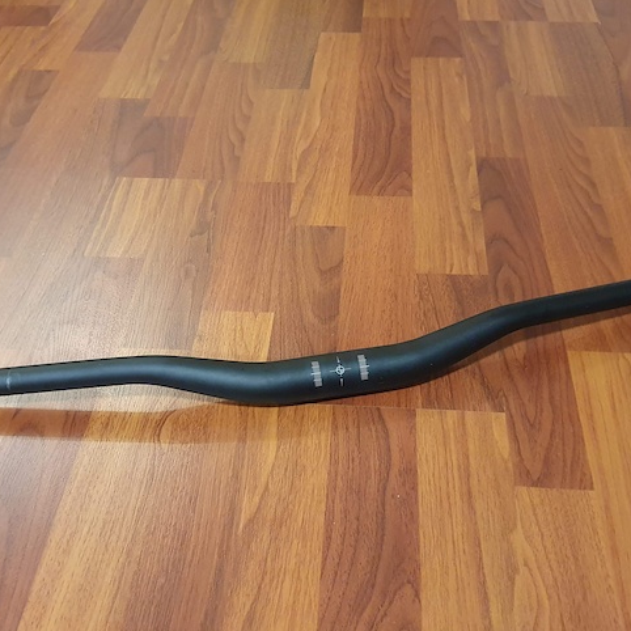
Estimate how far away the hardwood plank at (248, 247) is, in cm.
77.1
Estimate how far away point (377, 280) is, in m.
0.711
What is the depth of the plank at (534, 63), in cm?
100.2
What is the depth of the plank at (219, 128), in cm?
92.3
